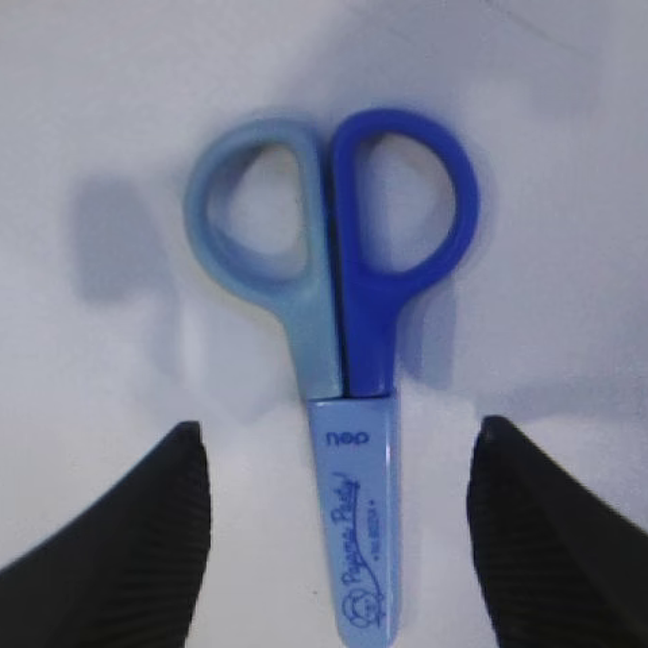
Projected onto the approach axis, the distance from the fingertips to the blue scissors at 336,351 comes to 13 mm.
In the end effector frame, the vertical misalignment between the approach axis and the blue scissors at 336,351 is 10 mm up.
